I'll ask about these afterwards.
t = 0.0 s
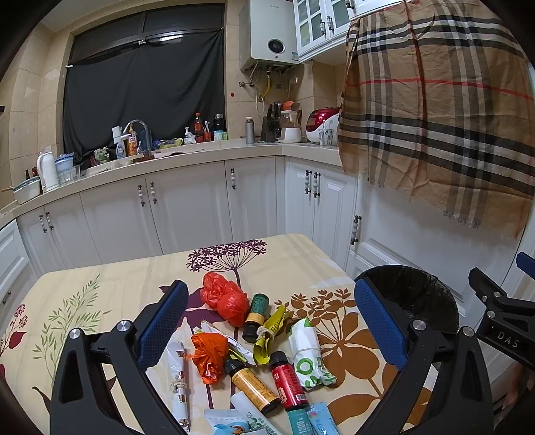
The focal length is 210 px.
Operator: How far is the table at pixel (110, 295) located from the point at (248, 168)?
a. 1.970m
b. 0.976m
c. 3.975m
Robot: b.
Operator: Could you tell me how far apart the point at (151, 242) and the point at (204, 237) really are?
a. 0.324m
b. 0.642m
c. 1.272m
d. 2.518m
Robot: a.
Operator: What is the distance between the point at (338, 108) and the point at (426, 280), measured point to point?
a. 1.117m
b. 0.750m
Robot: a.
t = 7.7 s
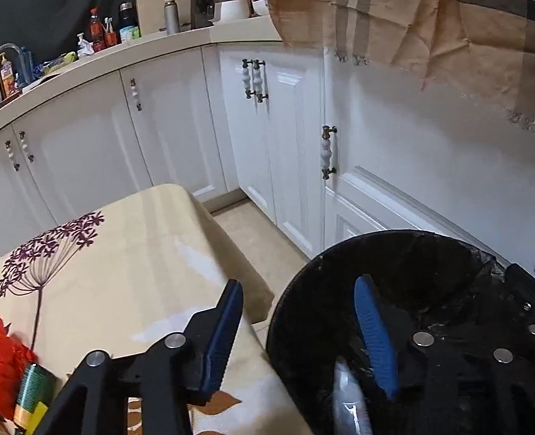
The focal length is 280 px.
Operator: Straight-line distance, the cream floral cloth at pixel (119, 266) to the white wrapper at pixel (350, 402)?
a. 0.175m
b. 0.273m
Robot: b.
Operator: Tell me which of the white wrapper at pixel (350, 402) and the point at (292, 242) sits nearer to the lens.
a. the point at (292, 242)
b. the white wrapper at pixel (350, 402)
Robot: b.
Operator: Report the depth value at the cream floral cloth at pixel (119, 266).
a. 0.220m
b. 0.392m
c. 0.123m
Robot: a.
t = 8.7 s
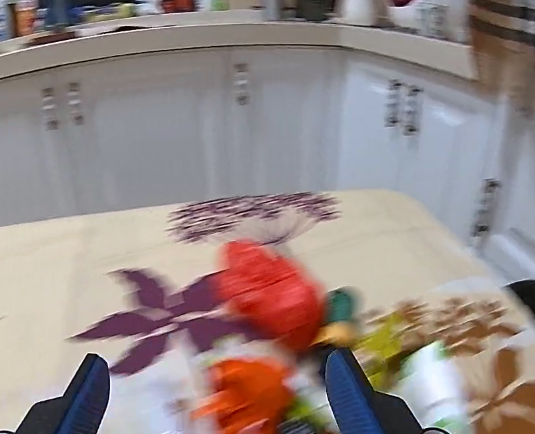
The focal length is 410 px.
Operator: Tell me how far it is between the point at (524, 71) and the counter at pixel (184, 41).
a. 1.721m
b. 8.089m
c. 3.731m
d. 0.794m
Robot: d.
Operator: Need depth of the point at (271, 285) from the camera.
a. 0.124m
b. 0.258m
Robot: b.
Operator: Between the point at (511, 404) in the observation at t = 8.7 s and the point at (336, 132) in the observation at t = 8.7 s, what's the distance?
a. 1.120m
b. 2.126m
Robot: a.
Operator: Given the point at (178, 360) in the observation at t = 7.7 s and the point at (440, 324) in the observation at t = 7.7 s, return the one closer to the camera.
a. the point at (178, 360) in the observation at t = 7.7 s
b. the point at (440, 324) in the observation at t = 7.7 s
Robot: a.
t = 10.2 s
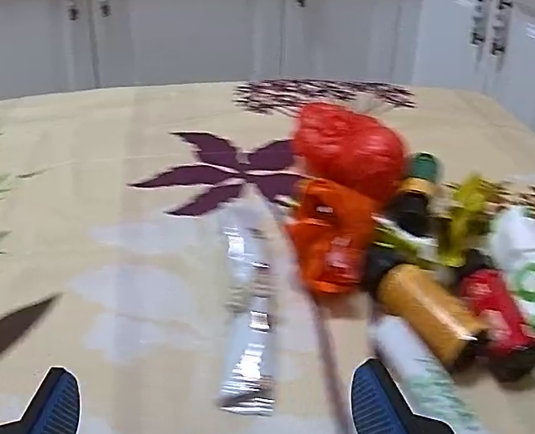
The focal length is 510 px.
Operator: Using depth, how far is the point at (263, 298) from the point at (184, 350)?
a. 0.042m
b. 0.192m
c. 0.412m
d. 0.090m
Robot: a.
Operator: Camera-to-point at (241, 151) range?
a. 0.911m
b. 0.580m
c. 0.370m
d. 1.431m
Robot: c.
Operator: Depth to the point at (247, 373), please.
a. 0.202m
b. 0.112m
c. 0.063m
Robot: a.
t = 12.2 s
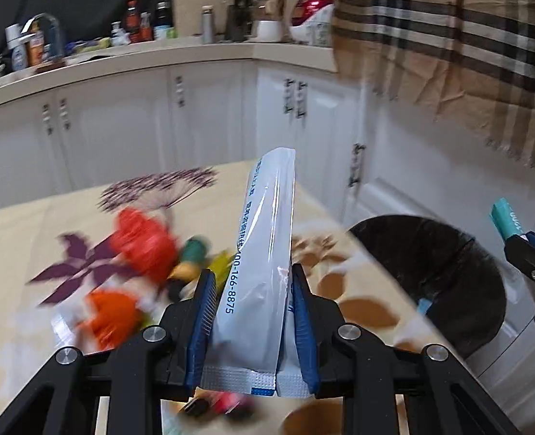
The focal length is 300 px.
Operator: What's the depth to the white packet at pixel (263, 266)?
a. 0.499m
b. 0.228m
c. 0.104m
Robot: c.
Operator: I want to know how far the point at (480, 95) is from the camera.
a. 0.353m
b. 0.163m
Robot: a.
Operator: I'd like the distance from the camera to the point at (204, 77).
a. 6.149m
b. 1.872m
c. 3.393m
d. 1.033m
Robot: d.
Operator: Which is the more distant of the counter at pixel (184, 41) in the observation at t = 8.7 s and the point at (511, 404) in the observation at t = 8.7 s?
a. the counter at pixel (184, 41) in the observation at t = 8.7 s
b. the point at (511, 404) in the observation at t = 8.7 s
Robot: a.
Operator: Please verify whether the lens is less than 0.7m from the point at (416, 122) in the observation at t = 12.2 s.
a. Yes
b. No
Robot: a.
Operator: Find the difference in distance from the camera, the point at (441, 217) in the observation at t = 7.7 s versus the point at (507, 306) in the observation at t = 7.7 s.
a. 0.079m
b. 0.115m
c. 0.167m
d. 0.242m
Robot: c.
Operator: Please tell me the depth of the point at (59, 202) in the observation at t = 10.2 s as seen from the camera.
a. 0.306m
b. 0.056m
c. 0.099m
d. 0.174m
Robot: a.
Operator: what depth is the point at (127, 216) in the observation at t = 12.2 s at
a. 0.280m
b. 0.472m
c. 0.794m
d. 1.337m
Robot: a.
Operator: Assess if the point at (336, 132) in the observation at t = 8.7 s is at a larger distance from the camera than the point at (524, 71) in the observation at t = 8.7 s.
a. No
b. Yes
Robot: b.
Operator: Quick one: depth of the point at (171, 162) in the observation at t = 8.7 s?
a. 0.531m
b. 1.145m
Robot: b.
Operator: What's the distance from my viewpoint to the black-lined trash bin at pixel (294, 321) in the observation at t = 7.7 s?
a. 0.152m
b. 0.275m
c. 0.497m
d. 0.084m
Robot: b.
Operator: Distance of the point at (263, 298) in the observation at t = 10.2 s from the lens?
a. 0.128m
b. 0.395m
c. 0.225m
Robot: c.
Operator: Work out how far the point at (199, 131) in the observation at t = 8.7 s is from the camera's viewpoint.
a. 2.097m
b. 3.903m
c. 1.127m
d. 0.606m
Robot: c.
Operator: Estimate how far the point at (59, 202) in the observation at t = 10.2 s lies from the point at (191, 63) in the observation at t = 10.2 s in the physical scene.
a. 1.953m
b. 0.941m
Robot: b.
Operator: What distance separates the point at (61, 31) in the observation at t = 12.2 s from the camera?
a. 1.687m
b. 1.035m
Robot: b.
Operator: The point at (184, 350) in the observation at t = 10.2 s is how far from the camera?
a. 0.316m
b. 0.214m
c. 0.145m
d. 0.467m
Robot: b.
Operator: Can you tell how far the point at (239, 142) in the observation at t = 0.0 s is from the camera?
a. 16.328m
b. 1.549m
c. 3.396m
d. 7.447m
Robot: b.
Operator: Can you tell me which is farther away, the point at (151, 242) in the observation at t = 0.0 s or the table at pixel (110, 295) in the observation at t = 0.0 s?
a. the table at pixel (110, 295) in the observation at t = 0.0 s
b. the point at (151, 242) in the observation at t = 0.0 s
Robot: b.
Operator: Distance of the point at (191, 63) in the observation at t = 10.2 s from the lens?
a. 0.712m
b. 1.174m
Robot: b.
